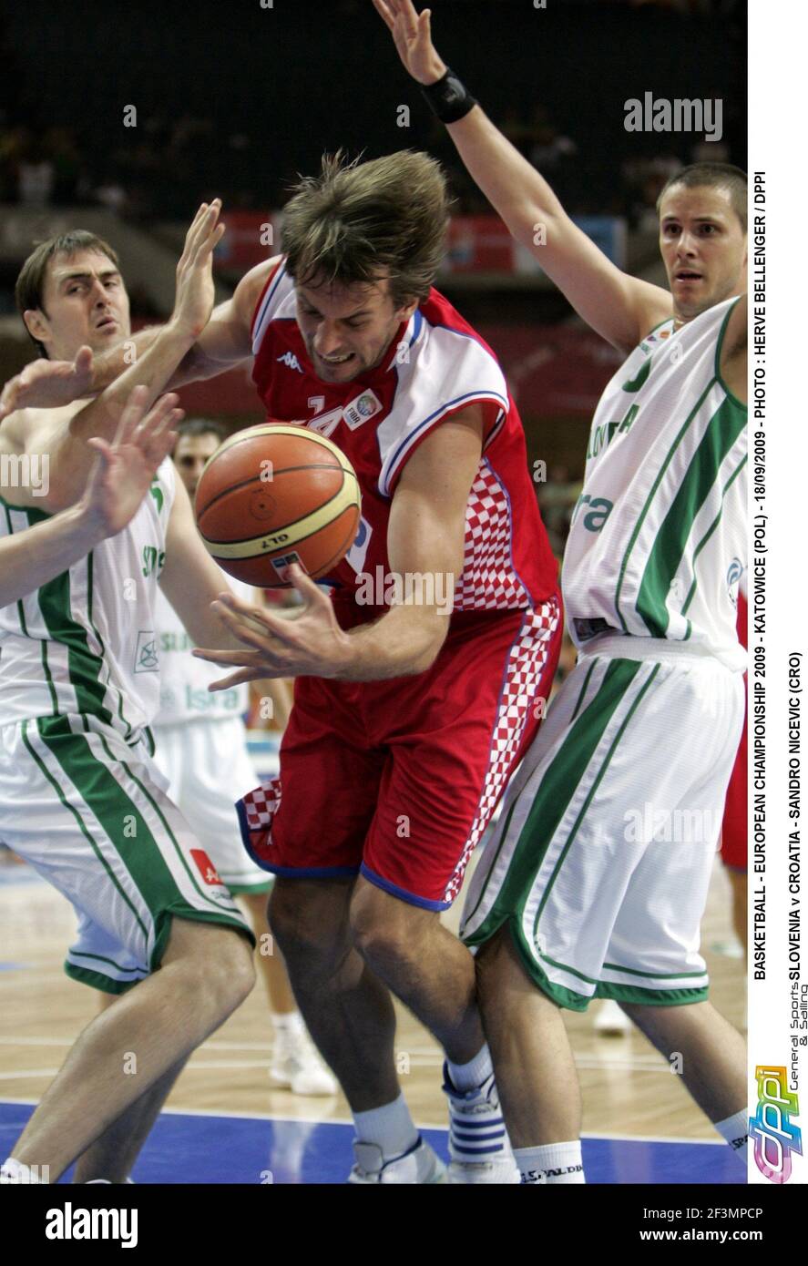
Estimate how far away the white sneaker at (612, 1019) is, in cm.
608.2
